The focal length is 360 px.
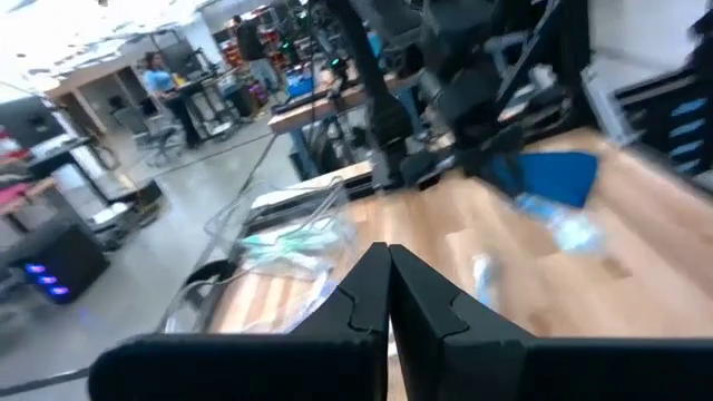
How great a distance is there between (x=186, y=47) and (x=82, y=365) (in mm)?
4206

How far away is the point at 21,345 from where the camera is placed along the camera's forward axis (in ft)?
8.43

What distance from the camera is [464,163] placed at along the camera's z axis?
0.40 meters

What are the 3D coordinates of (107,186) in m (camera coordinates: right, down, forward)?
(-2.756, -0.186, 3.921)

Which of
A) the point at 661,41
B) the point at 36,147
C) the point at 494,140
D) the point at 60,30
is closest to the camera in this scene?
the point at 494,140

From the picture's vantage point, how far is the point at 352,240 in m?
0.66

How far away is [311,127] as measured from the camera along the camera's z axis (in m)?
1.98

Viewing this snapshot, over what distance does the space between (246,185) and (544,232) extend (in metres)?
3.46

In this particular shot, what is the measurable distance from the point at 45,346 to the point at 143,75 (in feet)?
12.20

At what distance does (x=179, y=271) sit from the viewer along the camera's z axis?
2.69 metres

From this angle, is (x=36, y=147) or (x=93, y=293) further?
(x=36, y=147)

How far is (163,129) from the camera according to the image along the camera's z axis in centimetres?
521.3

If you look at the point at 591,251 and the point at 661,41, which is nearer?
the point at 591,251

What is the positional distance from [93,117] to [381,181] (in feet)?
18.05

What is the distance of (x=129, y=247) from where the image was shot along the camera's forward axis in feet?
11.24

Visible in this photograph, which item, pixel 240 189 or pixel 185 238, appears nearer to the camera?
pixel 185 238

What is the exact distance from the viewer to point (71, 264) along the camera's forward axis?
2.91 metres

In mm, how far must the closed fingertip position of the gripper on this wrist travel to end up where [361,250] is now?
520

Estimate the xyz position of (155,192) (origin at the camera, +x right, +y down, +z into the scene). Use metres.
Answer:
(-2.390, -0.133, 4.214)

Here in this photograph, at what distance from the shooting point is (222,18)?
16.028 ft

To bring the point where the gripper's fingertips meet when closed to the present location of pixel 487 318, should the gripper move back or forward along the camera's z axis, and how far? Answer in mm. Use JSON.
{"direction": "back", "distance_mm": 46}

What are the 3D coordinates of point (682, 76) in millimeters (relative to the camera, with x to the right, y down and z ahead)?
(608, -239, 673)

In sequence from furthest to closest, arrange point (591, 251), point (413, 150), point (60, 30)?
point (60, 30) → point (413, 150) → point (591, 251)

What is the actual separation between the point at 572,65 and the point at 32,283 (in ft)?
12.00

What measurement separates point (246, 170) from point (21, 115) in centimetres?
196.1

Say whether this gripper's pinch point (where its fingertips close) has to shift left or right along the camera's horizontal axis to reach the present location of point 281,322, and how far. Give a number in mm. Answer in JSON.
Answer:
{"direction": "left", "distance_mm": 129}

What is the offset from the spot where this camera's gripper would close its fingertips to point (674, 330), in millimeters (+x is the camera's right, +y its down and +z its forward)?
(287, 100, 227)
